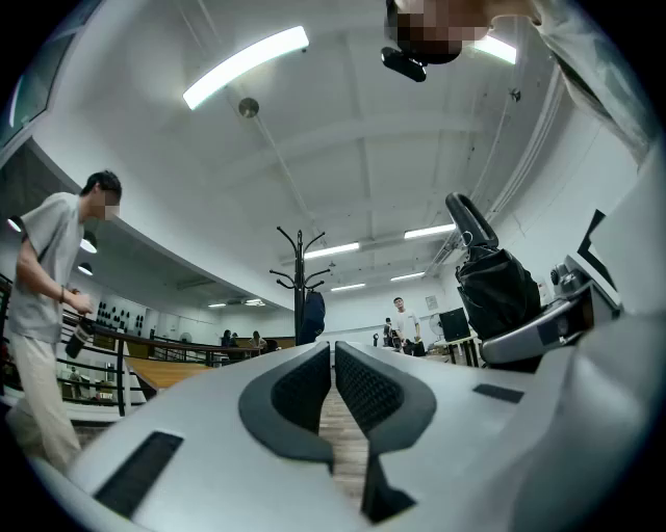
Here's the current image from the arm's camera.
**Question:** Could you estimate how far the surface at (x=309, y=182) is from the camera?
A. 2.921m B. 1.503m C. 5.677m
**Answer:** A. 2.921m

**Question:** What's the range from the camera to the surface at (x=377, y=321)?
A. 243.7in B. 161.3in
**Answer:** A. 243.7in

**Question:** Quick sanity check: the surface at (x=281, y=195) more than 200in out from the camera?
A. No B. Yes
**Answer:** A. No

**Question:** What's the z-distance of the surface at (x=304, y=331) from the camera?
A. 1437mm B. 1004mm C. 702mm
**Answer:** C. 702mm

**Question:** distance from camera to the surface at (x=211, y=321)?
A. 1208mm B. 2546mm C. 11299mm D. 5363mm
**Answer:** D. 5363mm

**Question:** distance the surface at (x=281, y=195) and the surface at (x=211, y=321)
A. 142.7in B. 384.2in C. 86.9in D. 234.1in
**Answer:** D. 234.1in

